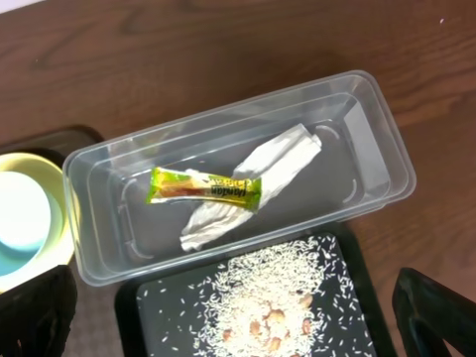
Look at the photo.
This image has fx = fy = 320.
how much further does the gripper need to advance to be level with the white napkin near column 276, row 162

280 mm

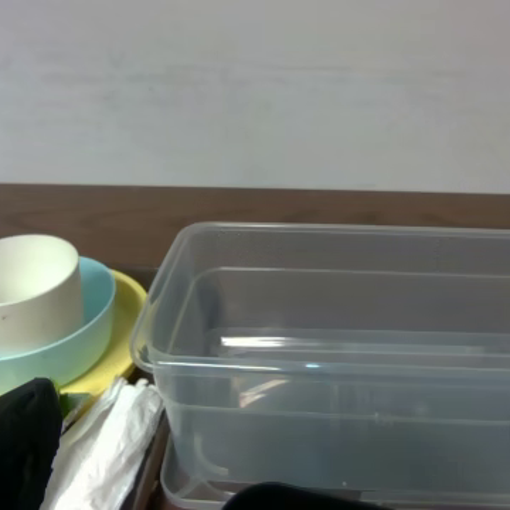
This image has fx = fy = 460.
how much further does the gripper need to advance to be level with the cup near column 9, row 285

195 mm

